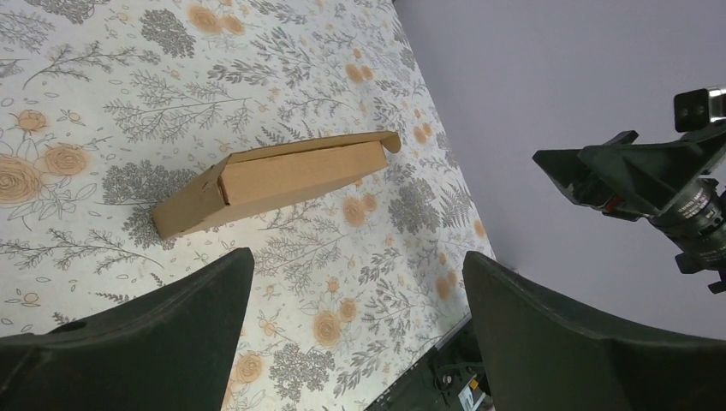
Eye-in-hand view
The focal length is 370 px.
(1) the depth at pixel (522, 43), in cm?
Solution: ~74.7 centimeters
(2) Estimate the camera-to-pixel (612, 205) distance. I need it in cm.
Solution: ~37.6 centimeters
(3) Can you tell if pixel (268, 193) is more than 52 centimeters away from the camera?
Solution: no
